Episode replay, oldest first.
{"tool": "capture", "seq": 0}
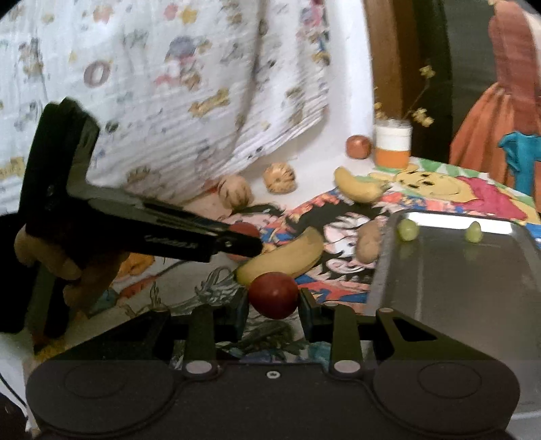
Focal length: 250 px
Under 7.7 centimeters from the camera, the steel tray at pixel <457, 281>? no
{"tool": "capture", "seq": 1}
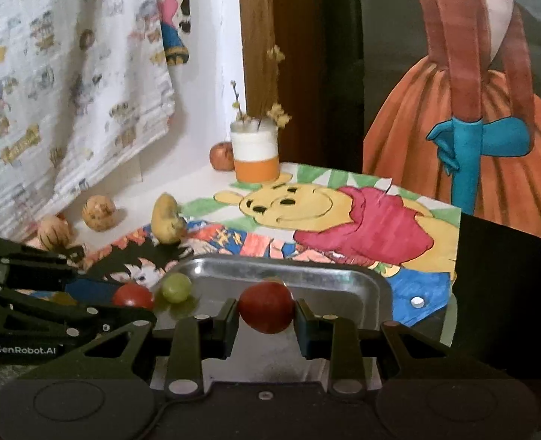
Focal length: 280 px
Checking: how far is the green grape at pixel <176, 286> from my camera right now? 22.8 centimeters
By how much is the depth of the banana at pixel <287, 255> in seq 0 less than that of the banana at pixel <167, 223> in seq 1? 8.1 centimeters
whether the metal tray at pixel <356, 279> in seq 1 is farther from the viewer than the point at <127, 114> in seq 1 no
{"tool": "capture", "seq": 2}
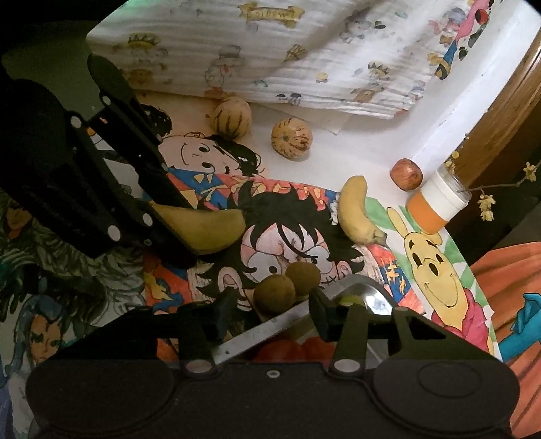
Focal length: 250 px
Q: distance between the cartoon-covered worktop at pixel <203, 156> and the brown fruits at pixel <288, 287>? 16.7 centimeters
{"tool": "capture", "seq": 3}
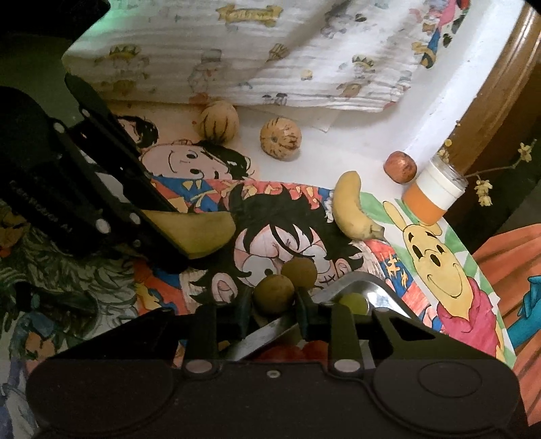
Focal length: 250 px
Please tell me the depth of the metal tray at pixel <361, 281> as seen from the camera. 21.2 centimeters
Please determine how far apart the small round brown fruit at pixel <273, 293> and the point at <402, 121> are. 45.8 centimeters
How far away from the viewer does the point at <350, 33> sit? 25.2 centimeters
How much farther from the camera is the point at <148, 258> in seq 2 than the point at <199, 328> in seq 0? 8.0 centimeters
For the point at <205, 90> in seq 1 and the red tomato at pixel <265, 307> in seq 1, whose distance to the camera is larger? the point at <205, 90> in seq 1
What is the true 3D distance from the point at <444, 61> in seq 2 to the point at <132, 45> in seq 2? 48.3 centimeters
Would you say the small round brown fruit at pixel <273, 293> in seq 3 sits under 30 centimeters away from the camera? yes
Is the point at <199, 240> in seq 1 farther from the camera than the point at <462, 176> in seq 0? no
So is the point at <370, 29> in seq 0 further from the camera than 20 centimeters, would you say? yes
